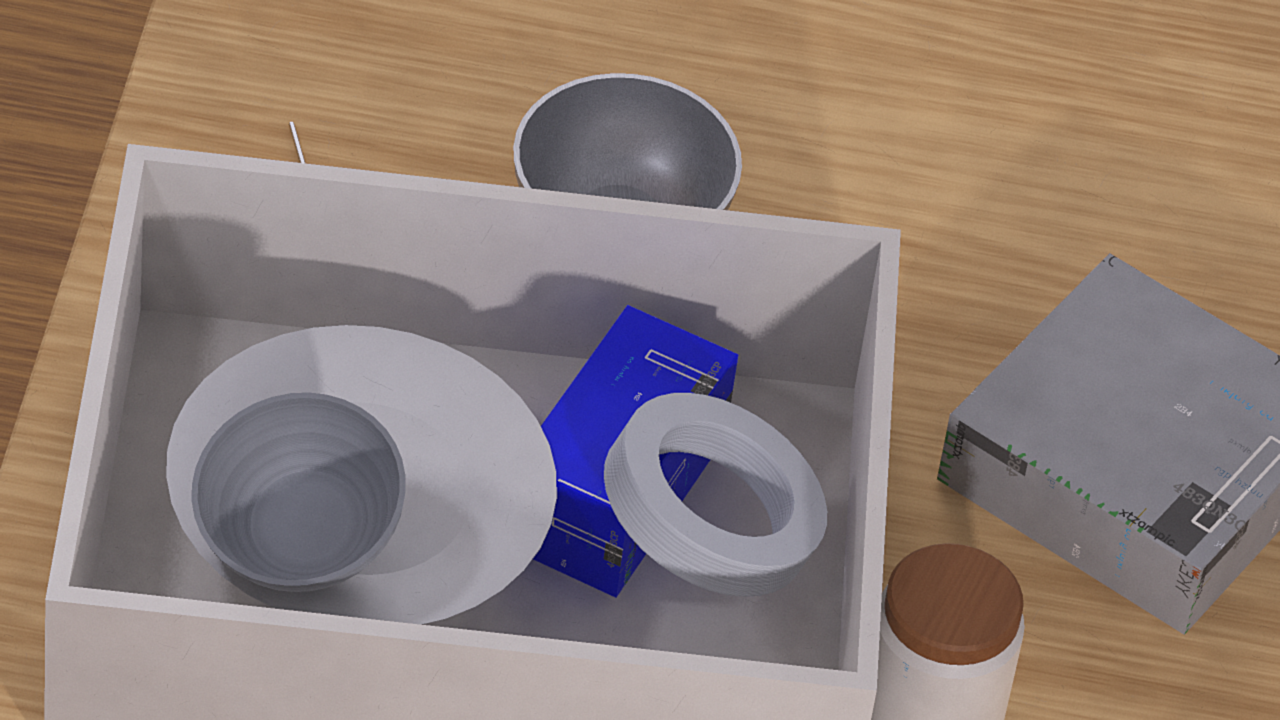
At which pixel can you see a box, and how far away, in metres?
[1130,442], 2.808 metres

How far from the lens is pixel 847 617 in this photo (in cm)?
273.2

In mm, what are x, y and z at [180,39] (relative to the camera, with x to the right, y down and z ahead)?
(-255, -178, 3011)

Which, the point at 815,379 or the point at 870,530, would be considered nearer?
the point at 870,530

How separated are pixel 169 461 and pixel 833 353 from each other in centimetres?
37.4

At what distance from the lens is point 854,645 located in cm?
265.4

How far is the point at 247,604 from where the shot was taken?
2754mm

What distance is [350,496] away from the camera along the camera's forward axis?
106.07 inches

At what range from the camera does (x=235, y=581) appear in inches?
104.93

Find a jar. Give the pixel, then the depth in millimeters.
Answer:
(948, 636), 2662 millimeters

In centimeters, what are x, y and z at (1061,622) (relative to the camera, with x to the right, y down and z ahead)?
(21.7, 13.5, 279.6)

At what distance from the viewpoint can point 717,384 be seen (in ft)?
9.144

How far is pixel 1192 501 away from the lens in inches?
109.67

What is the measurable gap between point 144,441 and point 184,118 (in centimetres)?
23.3

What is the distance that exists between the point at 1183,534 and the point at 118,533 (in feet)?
1.783

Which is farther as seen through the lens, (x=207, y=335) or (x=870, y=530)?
(x=207, y=335)

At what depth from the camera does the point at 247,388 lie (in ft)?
9.022

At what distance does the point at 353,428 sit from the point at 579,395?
14.2 centimetres
